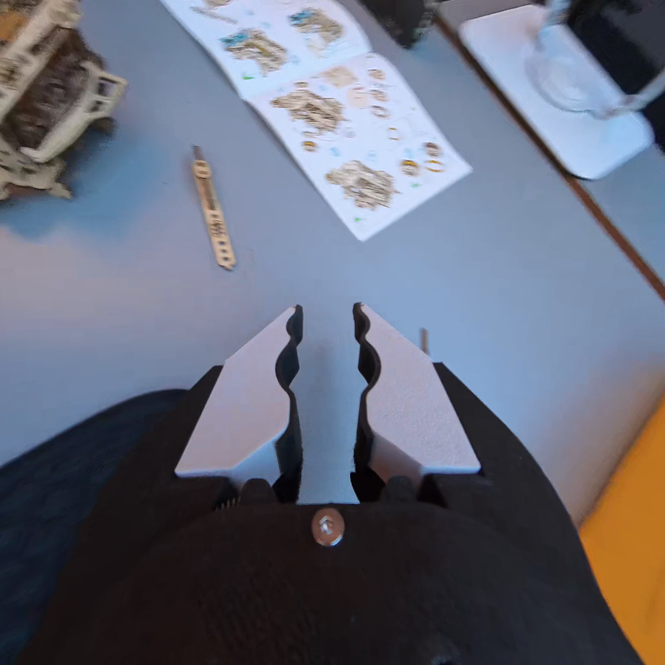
Q1. Let me know the depth of point (217, 394). (Unit: cm)
A1. 8.3

Q2. Give me the depth of the model at (46, 104). (Unit: cm)
A2. 13.9

Q3. I'm trying to tell which is farther from the camera, point (308, 215) or point (597, 333).
A3. point (597, 333)

Q4. I'm trying to tell which is farther from the camera, point (581, 324) or point (37, 387).
A4. point (581, 324)

Q5. what depth is point (532, 164) at
(Unit: cm)
A5. 28.2

Q6. How much distance separates the camera from point (418, 79)? (Unit: cm)
A6. 27.5

